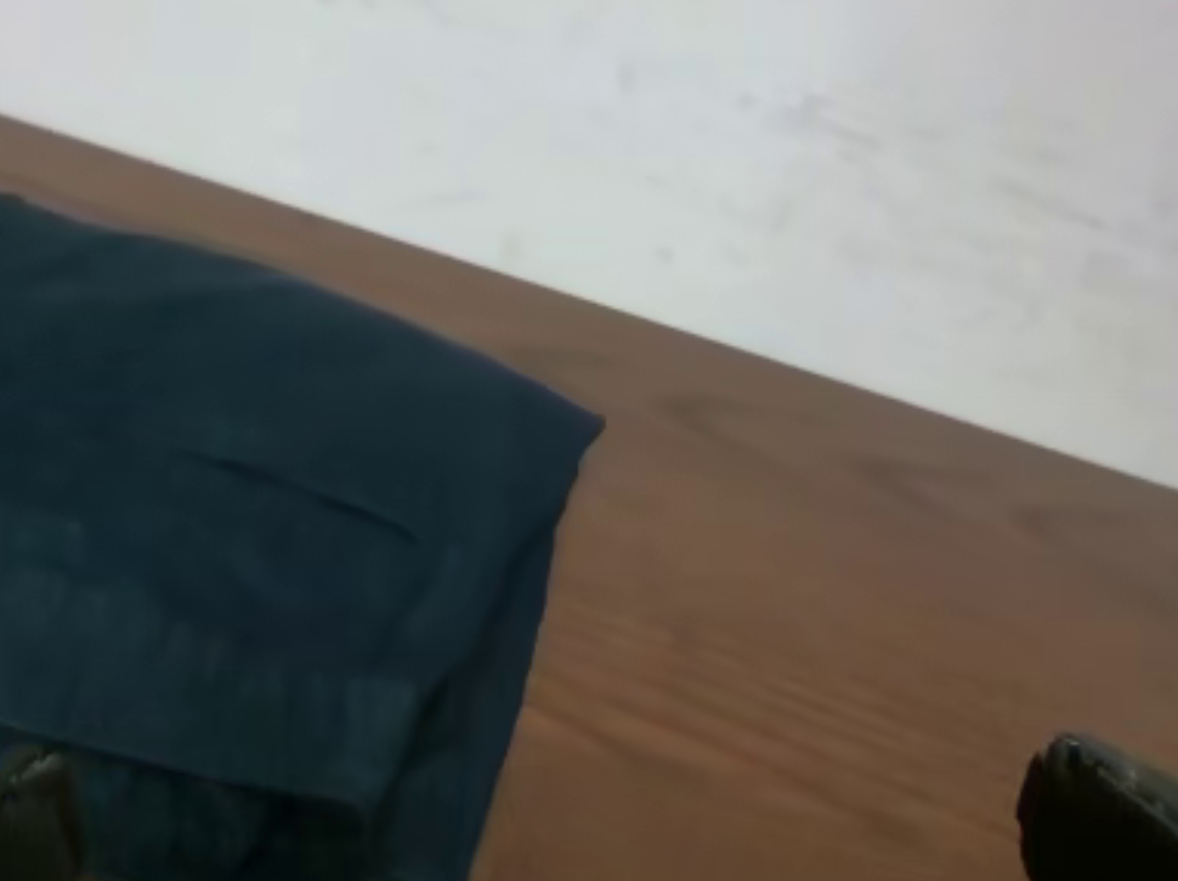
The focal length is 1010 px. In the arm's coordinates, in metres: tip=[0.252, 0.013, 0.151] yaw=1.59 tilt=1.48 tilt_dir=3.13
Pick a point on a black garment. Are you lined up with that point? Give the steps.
Black garment: at (41, 483)
Spot straight below the gripper: below the image
Error right in the image ≈ -0.112 m
Error up in the image ≈ 0.170 m
Image right, in the arm's axes = (cos(yaw), sin(yaw)) = (cos(1.59), sin(1.59)) = (-0.019, 1.000)
Image up, in the arm's axes = (-sin(yaw), cos(yaw)) = (-1.000, -0.019)
Move = error right × image right + error up × image up = -0.112 × (-0.019, 1.000) + 0.170 × (-1.000, -0.019) = (-0.168, -0.115) m
Target = tip + move = (0.252, 0.013) + (-0.168, -0.115) = (0.084, -0.102) m
Distance to move = √((-0.168)² + (-0.115)²) = 0.204 m
Lined up (within 0.02 m)? 0.204 ≥ 0.02, so no
